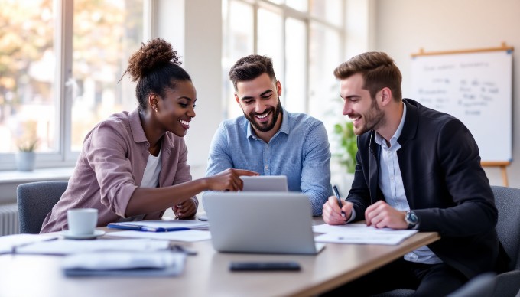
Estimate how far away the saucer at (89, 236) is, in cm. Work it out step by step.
Opposite edges: (61, 234), (105, 234)
Physical span: about 12.0 cm
Span in the image = 105 - 61 = 44 px
Focal length: about 630 px
Distance from the camera = focal length * physical span / span in the image = 630 * 12.0 / 44 = 171.8 cm
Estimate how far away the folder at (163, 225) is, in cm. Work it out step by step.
Opposite edges: (106, 226), (208, 226)
Physical span: about 32.5 cm
Span in the image = 208 - 106 = 102 px
Distance from the camera = focal length * physical span / span in the image = 630 * 32.5 / 102 = 200.7 cm
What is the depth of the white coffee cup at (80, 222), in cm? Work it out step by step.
Opposite edges: (67, 220), (97, 220)
Physical span: about 8.4 cm
Span in the image = 97 - 67 = 30 px
Distance from the camera = focal length * physical span / span in the image = 630 * 8.4 / 30 = 176.4 cm
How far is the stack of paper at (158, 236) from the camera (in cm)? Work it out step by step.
Opposite edges: (105, 235), (210, 235)
Physical span: about 30.7 cm
Span in the image = 210 - 105 = 105 px
Distance from the camera = focal length * physical span / span in the image = 630 * 30.7 / 105 = 184.2 cm
